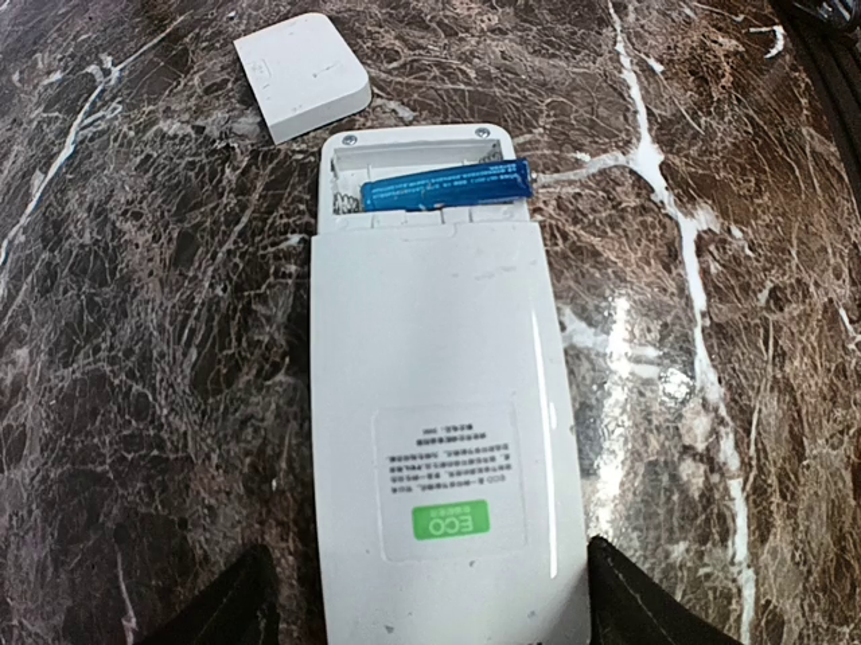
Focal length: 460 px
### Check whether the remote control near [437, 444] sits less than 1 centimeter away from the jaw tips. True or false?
false

